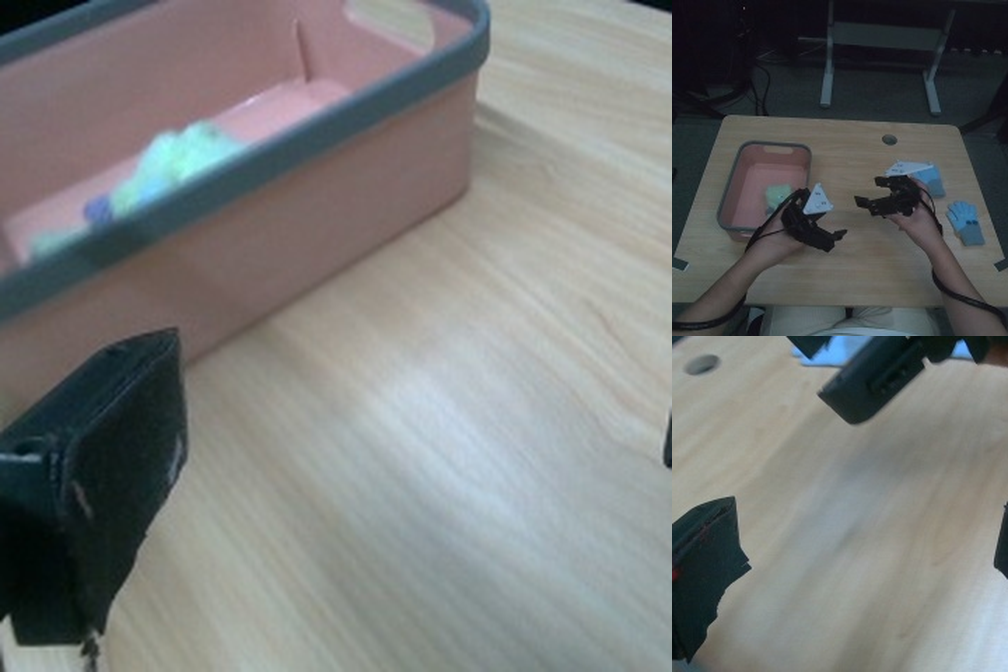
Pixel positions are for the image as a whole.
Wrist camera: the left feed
(1) Depth-wise, which is further back, the spot at [595, 141] or the spot at [461, 80]?
Solution: the spot at [595, 141]
(2) How far away does the spot at [432, 217] sit from the point where this was shot?
Solution: approx. 31.2 centimetres
(3) Which one is deeper in the image, the spot at [4, 54] or the bin at [334, 155]?
Solution: the spot at [4, 54]
